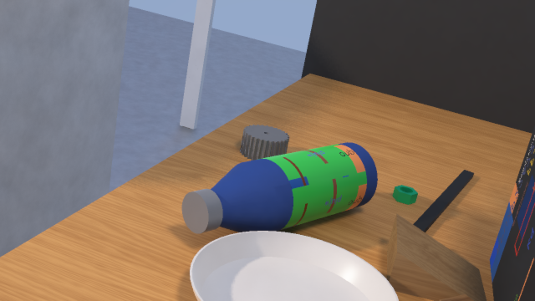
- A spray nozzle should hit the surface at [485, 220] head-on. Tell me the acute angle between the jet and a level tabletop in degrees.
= 90
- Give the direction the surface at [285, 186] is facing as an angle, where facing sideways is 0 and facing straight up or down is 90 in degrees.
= 41
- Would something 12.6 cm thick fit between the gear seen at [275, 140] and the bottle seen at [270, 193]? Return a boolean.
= false
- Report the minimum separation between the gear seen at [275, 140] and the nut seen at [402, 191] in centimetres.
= 11.2
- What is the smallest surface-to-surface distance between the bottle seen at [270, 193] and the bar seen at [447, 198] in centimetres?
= 4.0
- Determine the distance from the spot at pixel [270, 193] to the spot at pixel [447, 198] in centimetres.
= 23.2
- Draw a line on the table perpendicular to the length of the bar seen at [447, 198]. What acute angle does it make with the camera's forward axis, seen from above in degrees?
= 61
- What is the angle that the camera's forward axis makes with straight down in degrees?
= 69
